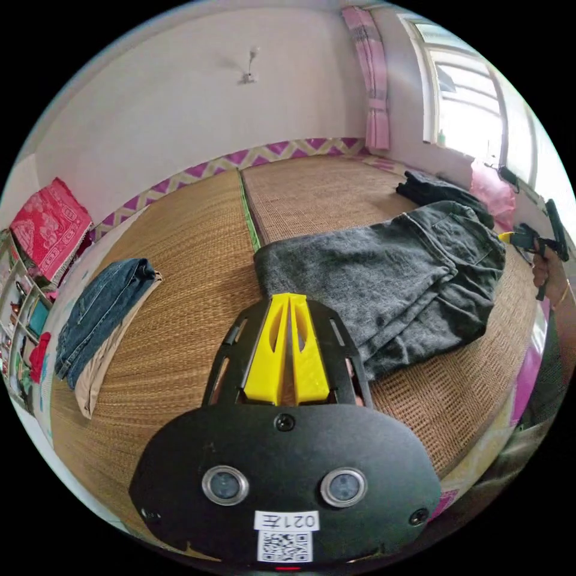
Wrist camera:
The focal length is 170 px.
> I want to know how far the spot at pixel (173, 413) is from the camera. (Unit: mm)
It's 224 millimeters away.
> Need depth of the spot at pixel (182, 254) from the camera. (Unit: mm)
The camera is 556 millimeters from the spot at pixel (182, 254).
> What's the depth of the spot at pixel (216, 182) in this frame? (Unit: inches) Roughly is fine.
The spot at pixel (216, 182) sits about 56 inches away.
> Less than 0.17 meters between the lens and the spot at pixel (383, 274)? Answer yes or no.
no
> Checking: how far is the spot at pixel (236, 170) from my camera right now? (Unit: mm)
It's about 1731 millimeters away.
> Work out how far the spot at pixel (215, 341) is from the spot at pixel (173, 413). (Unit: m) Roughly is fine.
It's about 0.17 meters.
